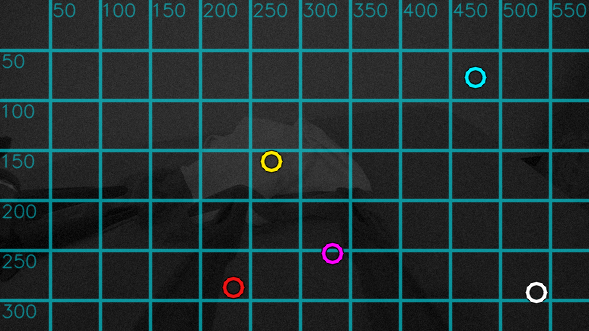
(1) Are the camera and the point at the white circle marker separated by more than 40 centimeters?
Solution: no
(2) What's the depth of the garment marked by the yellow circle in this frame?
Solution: 32.7 centimeters
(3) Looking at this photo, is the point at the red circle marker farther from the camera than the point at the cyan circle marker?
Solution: no
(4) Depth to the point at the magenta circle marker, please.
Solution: 23.6 centimeters
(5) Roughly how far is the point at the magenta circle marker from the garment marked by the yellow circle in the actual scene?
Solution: 15.1 centimeters
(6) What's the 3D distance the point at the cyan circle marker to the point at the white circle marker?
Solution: 60.3 centimeters
